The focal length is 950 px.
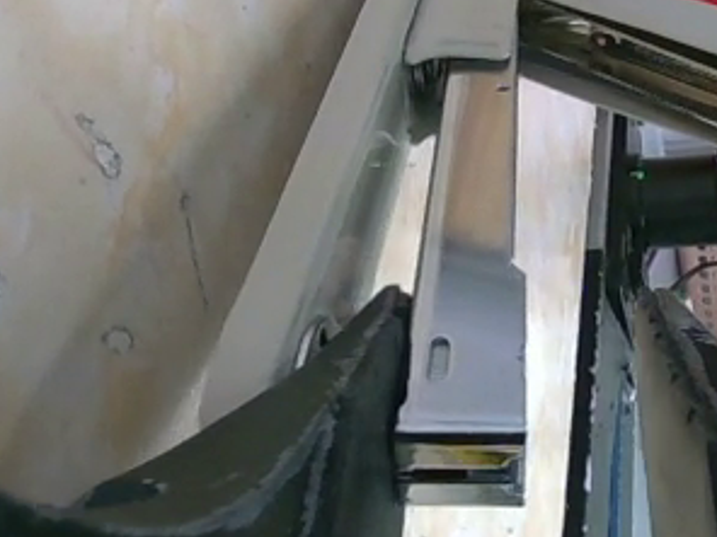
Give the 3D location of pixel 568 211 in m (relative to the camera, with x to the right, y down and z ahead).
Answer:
(0.103, -0.028, 0.456)

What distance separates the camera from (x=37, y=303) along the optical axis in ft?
0.390

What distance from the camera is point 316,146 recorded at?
16.3 centimetres

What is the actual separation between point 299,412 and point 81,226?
0.045 meters

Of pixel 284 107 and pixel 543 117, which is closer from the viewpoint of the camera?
pixel 284 107

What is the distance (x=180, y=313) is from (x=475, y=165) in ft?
0.172

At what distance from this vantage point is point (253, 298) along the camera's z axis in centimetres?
14.1

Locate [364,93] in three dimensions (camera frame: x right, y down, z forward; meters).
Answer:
(0.001, -0.032, 0.172)

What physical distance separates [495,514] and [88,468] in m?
0.202

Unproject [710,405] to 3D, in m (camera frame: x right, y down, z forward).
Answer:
(0.035, 0.014, 0.092)

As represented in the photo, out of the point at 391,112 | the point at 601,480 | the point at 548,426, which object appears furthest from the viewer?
the point at 601,480

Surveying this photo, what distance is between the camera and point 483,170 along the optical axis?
158mm

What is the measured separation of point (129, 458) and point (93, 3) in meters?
0.060

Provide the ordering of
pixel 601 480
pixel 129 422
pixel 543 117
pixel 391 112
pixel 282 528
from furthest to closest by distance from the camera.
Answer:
pixel 601 480
pixel 543 117
pixel 391 112
pixel 129 422
pixel 282 528

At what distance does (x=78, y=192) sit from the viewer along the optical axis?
126 mm

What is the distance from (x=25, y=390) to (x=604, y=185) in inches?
18.84

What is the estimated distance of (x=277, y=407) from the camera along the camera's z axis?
0.100 meters

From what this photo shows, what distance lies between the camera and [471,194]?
0.153 metres

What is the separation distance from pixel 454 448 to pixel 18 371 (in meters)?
0.052

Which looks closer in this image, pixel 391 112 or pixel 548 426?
pixel 391 112

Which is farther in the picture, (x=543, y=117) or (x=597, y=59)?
(x=543, y=117)

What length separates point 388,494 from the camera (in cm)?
12.2

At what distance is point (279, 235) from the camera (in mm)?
149
